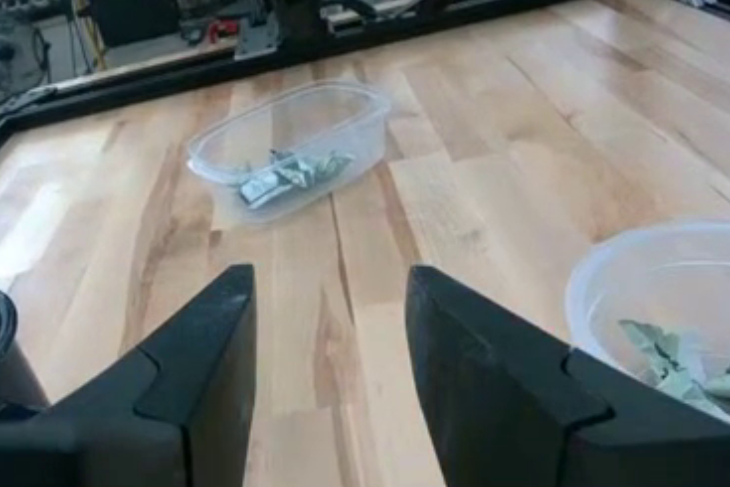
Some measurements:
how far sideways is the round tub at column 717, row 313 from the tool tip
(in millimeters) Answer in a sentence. The lateral offset of the round tub at column 717, row 313 from the gripper fingertips is 175 millimetres right.
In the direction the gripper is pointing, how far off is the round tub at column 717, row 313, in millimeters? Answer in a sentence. Only counting the approach direction, the round tub at column 717, row 313 is forward of the fingertip plane by 138 millimetres.
